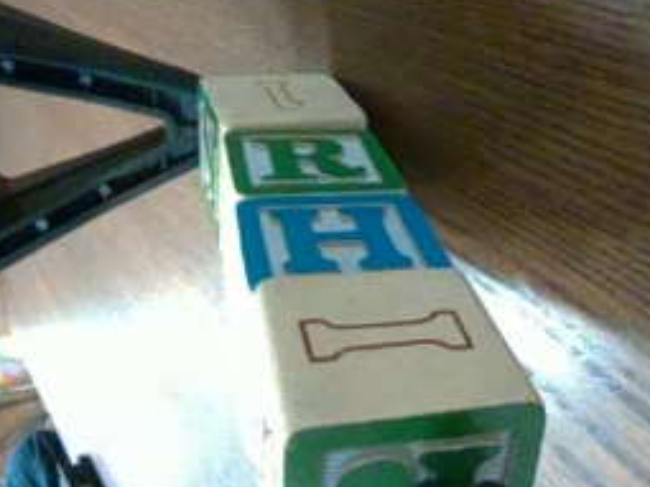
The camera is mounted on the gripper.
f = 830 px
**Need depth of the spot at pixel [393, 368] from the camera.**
about 10.0cm

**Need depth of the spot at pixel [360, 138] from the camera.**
about 16.4cm

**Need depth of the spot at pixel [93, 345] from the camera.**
about 52.0cm

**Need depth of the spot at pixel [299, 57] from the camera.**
about 20.7cm

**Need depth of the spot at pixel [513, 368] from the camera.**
about 9.9cm

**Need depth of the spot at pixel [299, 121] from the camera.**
about 16.8cm

